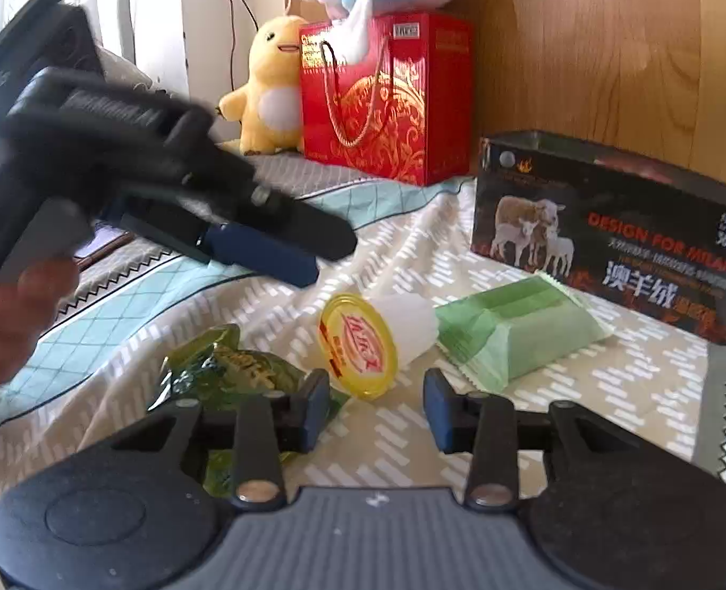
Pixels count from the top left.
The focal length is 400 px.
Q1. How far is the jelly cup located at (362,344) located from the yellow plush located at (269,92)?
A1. 17.9 in

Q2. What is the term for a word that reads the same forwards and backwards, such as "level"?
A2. Such a word is called a palindrome.

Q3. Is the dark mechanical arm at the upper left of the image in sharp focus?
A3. No, the dark mechanical arm at the upper left appears blurred.

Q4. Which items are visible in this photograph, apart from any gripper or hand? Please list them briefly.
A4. Small lidded cup, two green packets, black box, red bag, yellow plush toy, patterned fabric

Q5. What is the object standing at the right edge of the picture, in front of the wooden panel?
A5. It is a black box with an open top, printed with pictures of sheep and red and white lettering.

